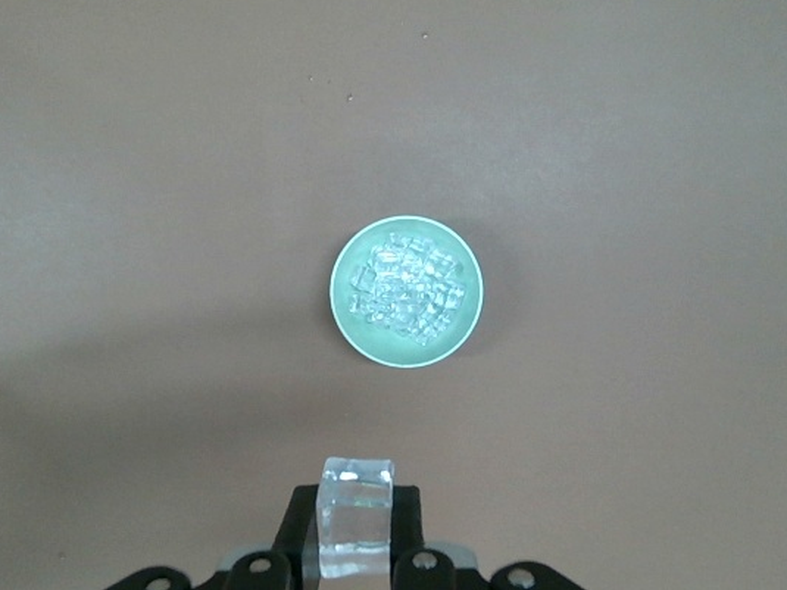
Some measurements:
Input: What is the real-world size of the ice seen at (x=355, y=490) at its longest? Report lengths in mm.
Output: 29
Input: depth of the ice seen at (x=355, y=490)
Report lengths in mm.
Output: 146
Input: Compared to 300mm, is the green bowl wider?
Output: no
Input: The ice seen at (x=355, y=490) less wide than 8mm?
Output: no
